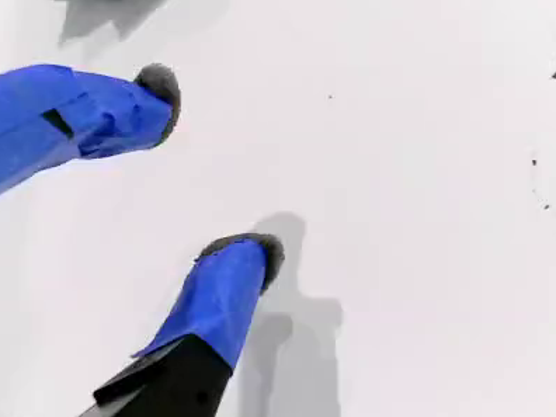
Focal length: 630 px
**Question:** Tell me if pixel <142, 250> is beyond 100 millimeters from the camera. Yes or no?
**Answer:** yes

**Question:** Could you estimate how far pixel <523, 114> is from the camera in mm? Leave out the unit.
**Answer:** 132

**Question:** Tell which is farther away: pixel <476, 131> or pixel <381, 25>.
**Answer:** pixel <381, 25>

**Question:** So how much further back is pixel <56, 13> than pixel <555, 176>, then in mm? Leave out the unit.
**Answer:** 157

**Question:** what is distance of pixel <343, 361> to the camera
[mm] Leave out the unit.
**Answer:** 145

